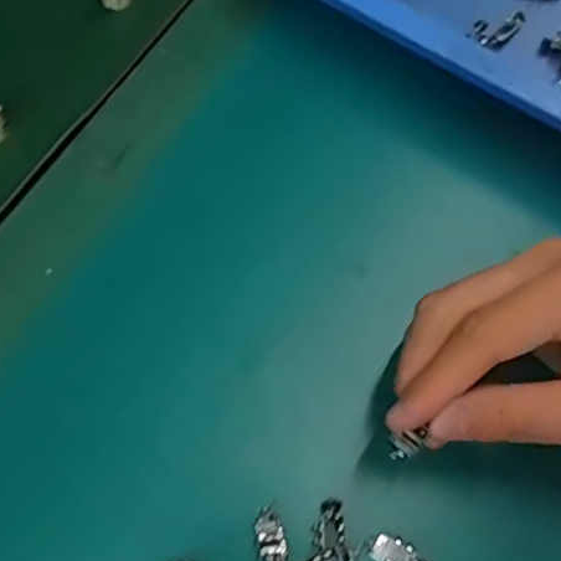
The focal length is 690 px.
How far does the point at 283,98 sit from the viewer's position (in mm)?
393

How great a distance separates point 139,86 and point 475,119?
186 mm

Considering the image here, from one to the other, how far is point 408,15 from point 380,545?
0.250 meters

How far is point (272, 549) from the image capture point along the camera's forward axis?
26.8 centimetres

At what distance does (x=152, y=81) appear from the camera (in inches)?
15.57

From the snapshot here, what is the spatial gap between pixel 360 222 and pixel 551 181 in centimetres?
10.5

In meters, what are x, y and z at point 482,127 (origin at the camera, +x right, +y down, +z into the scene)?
(0.108, -0.082, 0.370)

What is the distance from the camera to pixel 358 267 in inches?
15.64

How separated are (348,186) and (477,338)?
0.169 meters

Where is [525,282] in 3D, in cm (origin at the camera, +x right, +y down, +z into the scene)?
(8.8, 0.1, 24.6)

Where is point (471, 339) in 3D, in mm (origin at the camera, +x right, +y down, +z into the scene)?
(69, 21, 248)

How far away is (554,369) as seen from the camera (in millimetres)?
247

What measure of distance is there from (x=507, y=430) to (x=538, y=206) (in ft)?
0.544

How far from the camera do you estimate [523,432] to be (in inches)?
9.74

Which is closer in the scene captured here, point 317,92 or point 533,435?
point 533,435

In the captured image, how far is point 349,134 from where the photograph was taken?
39.1 centimetres

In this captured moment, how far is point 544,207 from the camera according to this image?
1.215 feet

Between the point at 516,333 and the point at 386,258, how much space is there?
158mm

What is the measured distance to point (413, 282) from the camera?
395 mm

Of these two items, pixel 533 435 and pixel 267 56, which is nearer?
pixel 533 435
